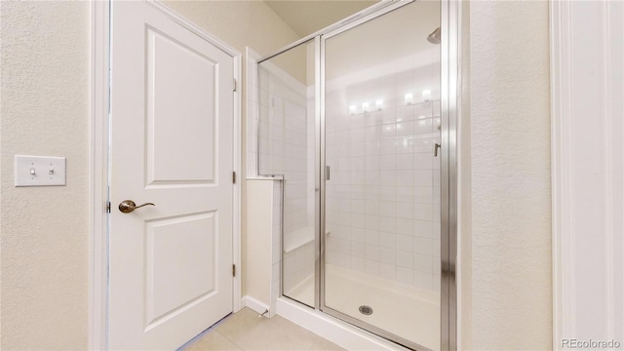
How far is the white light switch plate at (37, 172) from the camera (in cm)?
80.4
